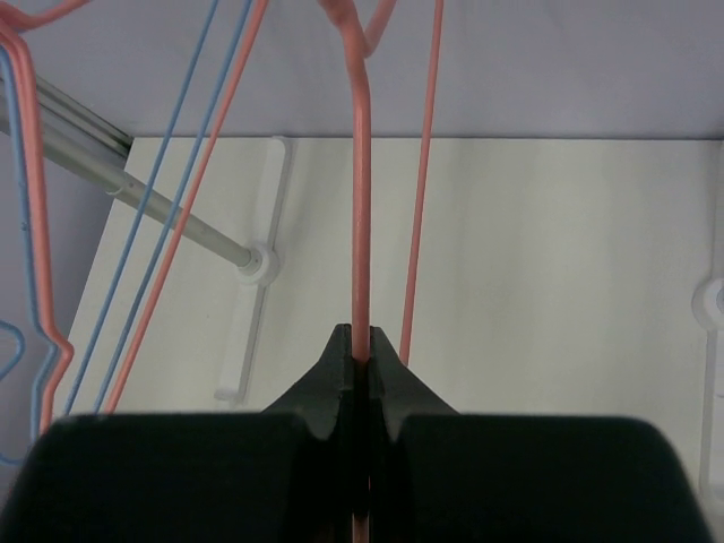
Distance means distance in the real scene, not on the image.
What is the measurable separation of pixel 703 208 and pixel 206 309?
1.997ft

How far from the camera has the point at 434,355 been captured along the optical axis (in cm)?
50.6

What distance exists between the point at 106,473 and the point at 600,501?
35 millimetres

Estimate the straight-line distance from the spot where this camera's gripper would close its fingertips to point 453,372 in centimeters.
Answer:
37.1

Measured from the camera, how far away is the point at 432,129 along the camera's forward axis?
1.862ft

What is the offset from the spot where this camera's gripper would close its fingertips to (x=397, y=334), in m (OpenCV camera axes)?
(0.038, 0.049, 0.376)

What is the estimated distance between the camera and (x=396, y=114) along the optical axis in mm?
552

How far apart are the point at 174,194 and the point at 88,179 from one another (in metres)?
0.359

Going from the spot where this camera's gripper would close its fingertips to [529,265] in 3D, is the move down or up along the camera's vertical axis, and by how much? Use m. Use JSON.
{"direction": "up", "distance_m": 0.032}

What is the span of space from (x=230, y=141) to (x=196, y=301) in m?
0.250

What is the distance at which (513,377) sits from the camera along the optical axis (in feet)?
1.560

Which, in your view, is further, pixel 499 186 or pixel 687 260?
pixel 499 186

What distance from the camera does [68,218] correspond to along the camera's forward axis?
70.5cm

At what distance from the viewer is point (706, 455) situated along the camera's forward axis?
1.310 feet

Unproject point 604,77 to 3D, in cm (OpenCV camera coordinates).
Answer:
(23.0, -19.2, 42.4)

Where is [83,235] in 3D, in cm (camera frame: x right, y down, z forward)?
(-47.2, -6.7, 73.1)

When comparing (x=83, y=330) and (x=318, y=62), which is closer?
(x=318, y=62)

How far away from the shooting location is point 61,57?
1.838 ft

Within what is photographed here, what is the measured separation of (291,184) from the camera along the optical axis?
62.5cm

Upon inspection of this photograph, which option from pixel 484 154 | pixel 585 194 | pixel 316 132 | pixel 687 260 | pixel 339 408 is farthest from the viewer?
pixel 316 132

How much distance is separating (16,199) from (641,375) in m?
0.832

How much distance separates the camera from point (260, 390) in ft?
1.839

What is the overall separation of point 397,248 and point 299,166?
19.5 centimetres

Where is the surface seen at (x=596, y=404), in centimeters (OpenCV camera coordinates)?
(23.3, 13.0, 44.5)

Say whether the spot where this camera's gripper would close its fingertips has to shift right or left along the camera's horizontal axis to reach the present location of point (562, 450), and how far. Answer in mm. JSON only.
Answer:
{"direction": "right", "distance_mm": 16}

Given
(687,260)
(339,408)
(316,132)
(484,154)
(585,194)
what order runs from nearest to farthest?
(339,408) → (687,260) → (585,194) → (484,154) → (316,132)
